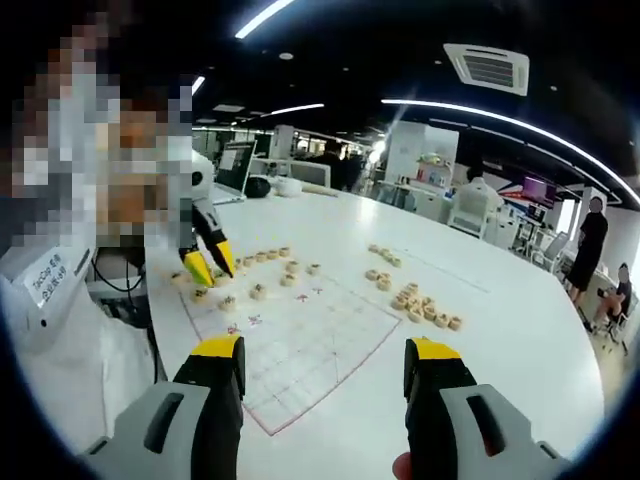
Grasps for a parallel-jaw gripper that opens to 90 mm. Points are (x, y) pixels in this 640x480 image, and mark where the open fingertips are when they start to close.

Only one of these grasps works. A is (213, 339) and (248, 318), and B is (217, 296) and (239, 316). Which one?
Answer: B

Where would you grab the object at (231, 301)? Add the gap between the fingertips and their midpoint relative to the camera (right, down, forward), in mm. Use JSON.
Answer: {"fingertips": [[215, 301], [241, 310]], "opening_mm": 46, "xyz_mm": [-140, 94, 274]}

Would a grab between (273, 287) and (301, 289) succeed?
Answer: No

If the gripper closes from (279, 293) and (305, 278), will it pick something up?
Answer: No

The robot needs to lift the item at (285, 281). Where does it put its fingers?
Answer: [[274, 281], [301, 283]]

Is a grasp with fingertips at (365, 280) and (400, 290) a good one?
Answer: Yes

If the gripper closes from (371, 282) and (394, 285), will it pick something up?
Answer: Yes

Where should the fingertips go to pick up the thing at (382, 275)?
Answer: [[359, 274], [395, 284]]

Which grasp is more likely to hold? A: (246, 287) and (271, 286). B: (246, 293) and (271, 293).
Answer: B

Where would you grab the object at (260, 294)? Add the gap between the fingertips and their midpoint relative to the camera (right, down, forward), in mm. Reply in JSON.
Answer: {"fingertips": [[249, 289], [269, 298]], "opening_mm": 39, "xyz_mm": [-102, 82, 314]}

